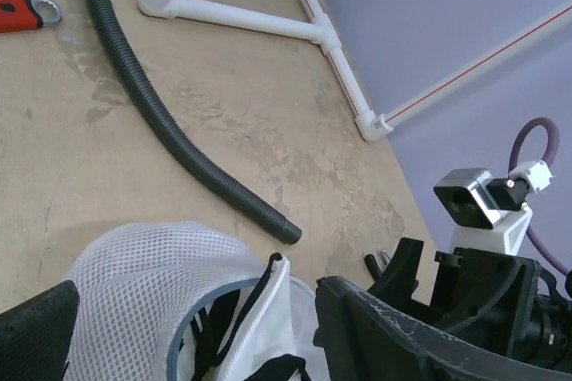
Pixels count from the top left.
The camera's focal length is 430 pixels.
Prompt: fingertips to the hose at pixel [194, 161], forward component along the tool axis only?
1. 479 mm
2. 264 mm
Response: 2.

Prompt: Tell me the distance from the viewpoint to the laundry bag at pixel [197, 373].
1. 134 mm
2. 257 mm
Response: 2.

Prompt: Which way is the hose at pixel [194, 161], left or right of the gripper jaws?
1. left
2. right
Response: 1.

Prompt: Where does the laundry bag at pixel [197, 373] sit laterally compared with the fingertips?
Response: Left 10 mm

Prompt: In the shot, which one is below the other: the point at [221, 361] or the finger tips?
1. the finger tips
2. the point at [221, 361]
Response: 2.

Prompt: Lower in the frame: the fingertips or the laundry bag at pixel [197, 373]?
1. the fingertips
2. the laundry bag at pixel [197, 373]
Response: 2.

